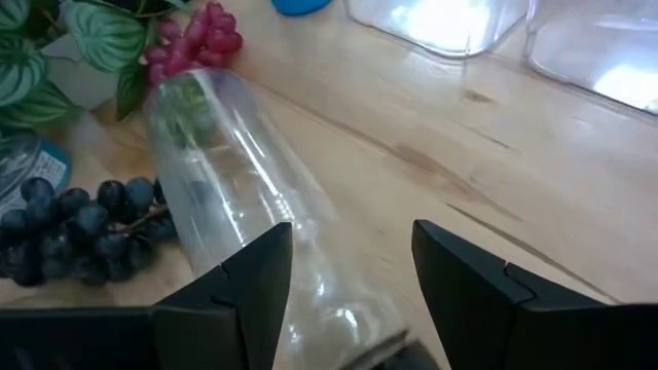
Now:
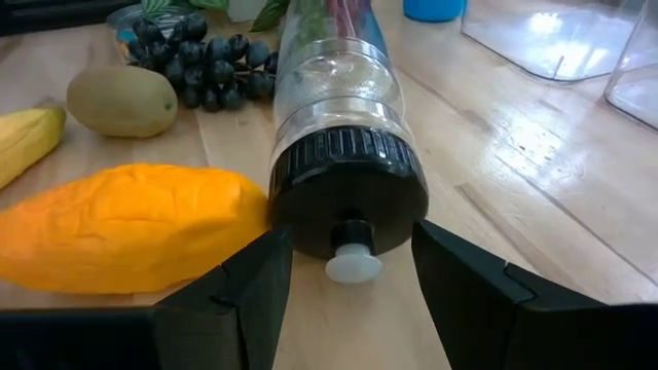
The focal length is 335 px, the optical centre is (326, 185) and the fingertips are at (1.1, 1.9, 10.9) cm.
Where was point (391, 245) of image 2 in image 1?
out of view
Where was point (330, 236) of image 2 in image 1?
out of view
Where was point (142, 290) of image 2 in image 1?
out of view
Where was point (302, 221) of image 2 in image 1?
out of view
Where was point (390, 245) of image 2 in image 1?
out of view
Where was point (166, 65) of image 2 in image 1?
[39, 268]
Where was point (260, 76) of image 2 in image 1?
[159, 224]
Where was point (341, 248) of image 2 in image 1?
out of view
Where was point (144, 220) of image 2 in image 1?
out of view
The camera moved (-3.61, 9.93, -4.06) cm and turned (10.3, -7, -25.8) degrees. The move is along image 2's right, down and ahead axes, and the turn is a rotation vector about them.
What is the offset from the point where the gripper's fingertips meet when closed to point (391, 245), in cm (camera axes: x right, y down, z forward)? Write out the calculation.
Same point in image 1: out of view, so can't triangulate
Depth ≈ 14.8 cm
Right of the camera = (x - centre x) · depth / focal length = (391 - 326) · 14.8 / 335 = 2.9 cm
Down from the camera = (y - centre y) · depth / focal length = (245 - 185) · 14.8 / 335 = 2.7 cm
Offset = (right, down, depth) - fingertips = (2.9, 2.7, 14.8) - (1.1, 1.9, 10.9) = (1.8, 0.8, 3.9) cm
Between the fingers? no
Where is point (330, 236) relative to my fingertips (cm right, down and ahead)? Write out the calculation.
Same point in image 1: out of view, so can't triangulate
Depth ≈ 13.5 cm
Right of the camera = (x - centre x) · depth / focal length = (330 - 326) · 13.5 / 335 = 0.2 cm
Down from the camera = (y - centre y) · depth / focal length = (236 - 185) · 13.5 / 335 = 2.1 cm
Offset = (right, down, depth) - fingertips = (0.2, 2.1, 13.5) - (1.1, 1.9, 10.9) = (-0.9, 0.2, 2.6) cm
Between the fingers? no
